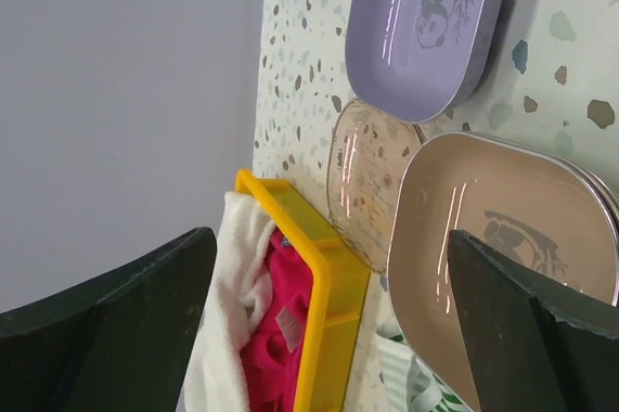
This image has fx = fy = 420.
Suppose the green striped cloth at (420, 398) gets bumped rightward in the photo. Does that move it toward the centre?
No
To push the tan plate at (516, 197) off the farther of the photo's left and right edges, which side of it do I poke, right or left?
Right
